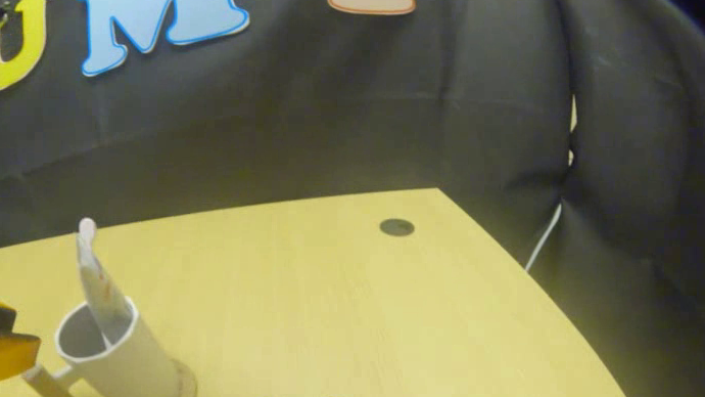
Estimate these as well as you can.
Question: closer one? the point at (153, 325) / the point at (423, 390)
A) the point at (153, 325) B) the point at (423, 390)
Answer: B)

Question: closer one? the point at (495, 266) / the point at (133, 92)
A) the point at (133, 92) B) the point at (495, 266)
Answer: B)

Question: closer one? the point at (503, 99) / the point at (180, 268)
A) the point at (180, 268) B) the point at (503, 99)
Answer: A)

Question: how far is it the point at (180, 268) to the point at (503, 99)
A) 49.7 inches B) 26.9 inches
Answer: B)

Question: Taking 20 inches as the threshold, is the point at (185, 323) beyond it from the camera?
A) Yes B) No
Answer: B)

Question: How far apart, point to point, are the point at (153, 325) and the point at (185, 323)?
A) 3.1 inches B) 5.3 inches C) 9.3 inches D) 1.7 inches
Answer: D)

